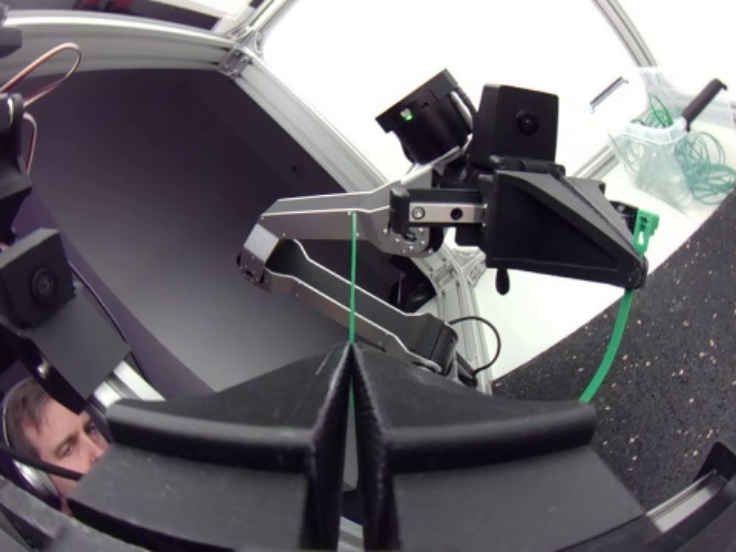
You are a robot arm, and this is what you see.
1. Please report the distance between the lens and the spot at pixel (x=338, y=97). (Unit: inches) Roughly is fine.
27 in.
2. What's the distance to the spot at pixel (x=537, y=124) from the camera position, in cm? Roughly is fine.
Roughly 17 cm.
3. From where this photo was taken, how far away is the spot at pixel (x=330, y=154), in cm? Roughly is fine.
It's about 71 cm away.
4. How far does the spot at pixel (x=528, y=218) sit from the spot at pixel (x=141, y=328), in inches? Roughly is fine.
Close to 57 in.
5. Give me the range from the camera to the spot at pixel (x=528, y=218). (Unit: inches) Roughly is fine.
It's about 6 in away.
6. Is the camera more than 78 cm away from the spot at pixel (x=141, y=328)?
Yes.
